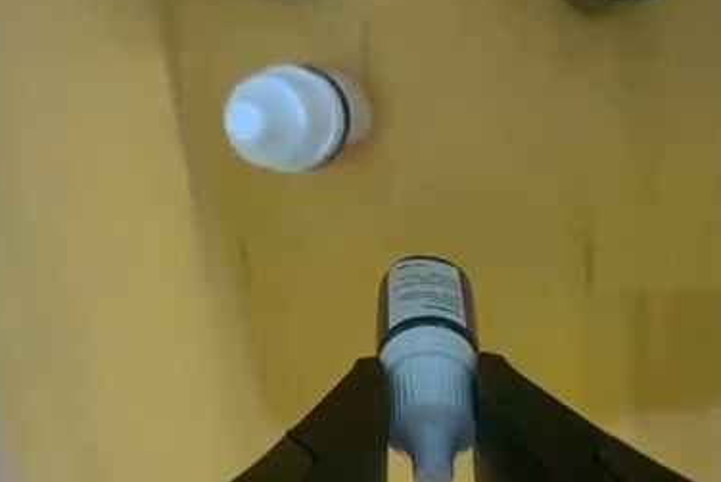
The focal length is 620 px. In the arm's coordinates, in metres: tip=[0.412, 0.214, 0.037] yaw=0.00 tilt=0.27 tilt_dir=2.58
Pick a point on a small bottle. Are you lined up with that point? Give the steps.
Small bottle: at (426, 313)
Going straight down, the gripper lands at: (435, 389)
Offset right in the picture: about -0.001 m
Offset up in the picture: about 0.013 m
Picture right, in the arm's axes = (cos(yaw), sin(yaw)) = (cos(0.00), sin(0.00)) = (1.000, 0.000)
Picture up, in the arm's axes = (-sin(yaw), cos(yaw)) = (0.000, 1.000)
Move = offset right * picture right + offset up * picture up = -0.001 * (1.000, 0.000) + 0.013 * (0.000, 1.000) = (-0.001, 0.013) m
Goal = tip + move = (0.412, 0.214) + (-0.001, 0.013) = (0.411, 0.227) m
Length of the move = sqrt((-0.001)^2 + 0.013^2) = 0.013 m
Lined up (within 0.02 m)? 0.013 < 0.02, so yes
